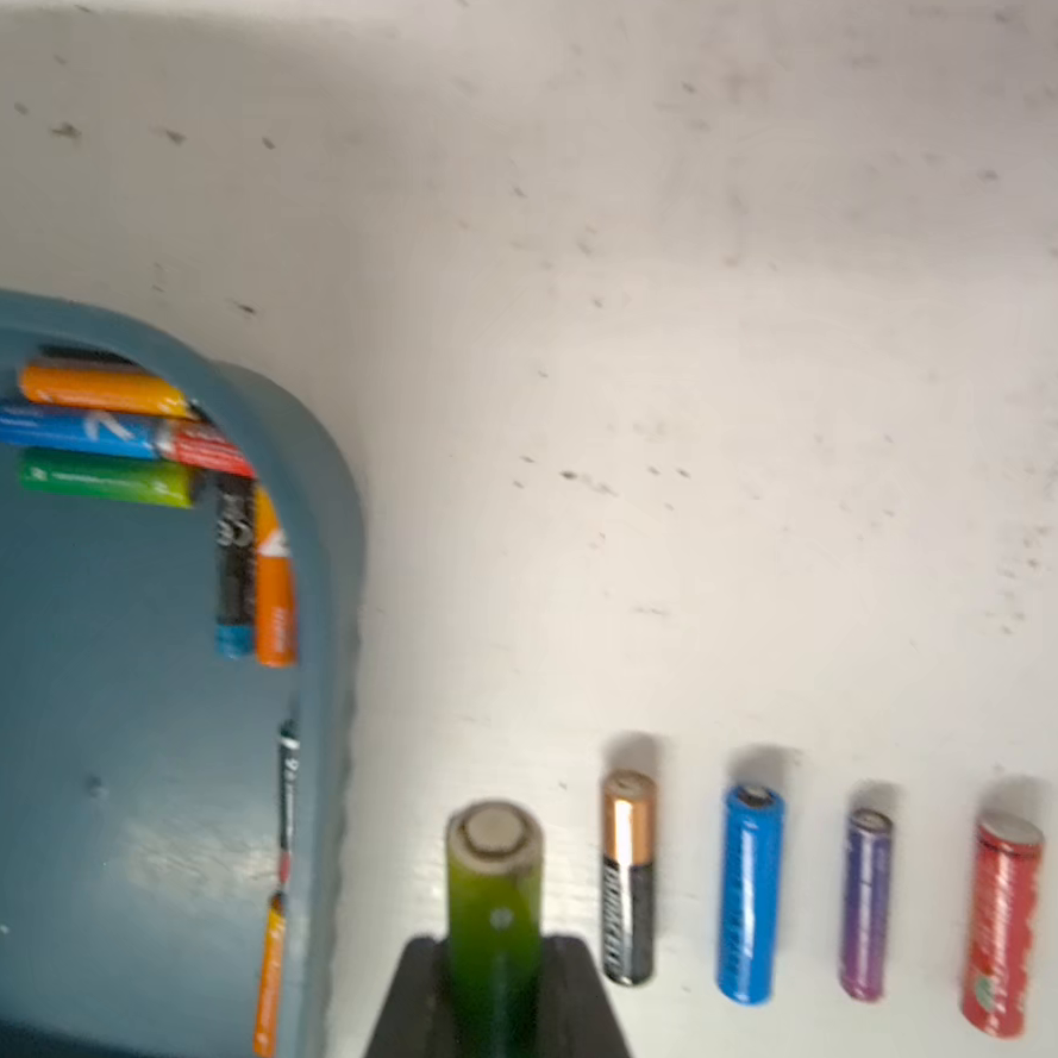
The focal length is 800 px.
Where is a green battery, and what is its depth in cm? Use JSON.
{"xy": [490, 833], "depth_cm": 8.1}
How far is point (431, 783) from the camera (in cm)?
20.8
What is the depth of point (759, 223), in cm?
17.4
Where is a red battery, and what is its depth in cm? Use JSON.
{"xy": [1007, 863], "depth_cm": 18.4}
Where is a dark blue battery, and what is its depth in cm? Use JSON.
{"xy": [752, 808], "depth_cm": 19.1}
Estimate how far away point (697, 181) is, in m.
0.173
